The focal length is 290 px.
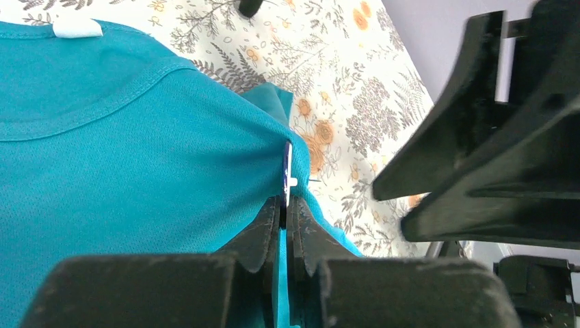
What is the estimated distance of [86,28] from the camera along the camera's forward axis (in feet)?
0.625

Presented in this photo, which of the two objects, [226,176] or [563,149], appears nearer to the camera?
[563,149]

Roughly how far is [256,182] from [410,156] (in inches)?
3.59

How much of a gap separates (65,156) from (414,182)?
8.18 inches

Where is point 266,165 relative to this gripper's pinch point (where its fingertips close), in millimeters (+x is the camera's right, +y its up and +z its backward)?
(-12, 20, -15)

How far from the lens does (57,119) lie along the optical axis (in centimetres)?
17.2

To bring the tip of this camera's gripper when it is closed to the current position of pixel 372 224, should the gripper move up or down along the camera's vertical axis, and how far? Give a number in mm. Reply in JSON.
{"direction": "down", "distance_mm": 54}

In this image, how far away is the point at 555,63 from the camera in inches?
4.48

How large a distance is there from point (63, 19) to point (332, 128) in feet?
0.882

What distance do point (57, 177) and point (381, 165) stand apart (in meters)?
0.362

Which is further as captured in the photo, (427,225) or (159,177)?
(159,177)

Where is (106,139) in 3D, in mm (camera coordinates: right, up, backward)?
(-113, 17, -179)

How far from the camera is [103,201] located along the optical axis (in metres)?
0.172

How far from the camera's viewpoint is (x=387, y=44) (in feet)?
1.688

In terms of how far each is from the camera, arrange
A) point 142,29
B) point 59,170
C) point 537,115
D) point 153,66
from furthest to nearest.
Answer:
point 142,29
point 153,66
point 59,170
point 537,115

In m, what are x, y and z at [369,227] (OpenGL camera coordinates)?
(0.097, -0.076, -0.365)

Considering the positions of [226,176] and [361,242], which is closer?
[226,176]

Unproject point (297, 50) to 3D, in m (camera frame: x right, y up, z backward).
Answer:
(0.008, 0.143, -0.358)

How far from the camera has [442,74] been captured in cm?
56.8

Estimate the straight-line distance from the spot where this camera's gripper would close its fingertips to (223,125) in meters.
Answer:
0.065

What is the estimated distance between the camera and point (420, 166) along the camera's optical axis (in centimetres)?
17.6

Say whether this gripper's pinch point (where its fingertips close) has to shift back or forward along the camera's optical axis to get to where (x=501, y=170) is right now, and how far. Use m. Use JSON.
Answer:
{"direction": "back", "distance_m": 0.026}

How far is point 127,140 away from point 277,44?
0.216 m

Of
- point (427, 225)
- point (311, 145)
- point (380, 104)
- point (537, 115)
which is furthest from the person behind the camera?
point (380, 104)

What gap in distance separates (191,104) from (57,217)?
98 millimetres

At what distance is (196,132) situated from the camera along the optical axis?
0.599 ft

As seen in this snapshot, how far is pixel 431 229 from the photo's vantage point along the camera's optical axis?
0.135m
